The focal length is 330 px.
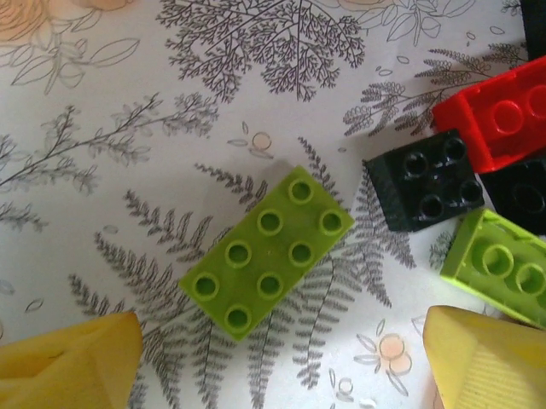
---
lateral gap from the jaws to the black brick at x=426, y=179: Right 53 mm
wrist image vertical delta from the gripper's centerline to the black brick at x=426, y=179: Up 28 mm
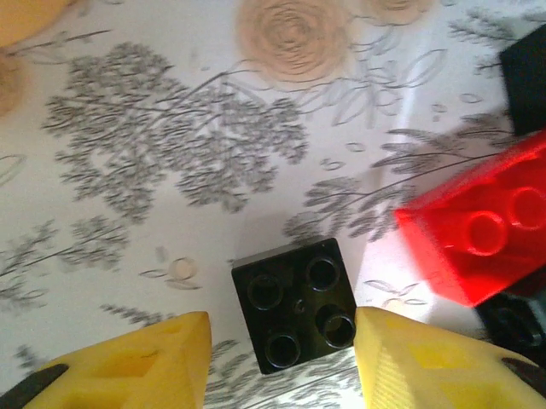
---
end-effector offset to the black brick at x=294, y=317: Right 3 mm, up 3 mm, forward 1 mm
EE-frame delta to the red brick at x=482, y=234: Right 59 mm, up 22 mm, forward 14 mm
